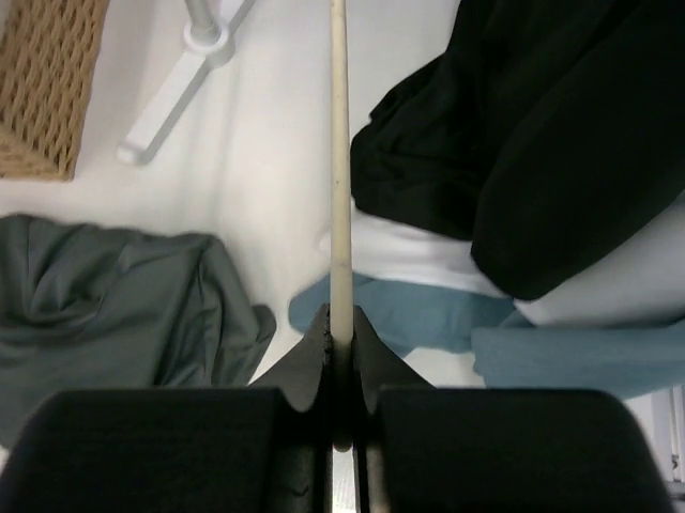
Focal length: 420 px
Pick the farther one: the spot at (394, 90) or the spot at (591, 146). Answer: Looks like the spot at (394, 90).
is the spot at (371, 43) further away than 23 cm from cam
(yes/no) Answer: Yes.
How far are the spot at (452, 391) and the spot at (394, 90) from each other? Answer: Estimated: 53.0 cm.
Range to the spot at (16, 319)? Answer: Roughly 41.7 cm from the viewpoint.
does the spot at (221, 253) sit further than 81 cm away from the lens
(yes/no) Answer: No.
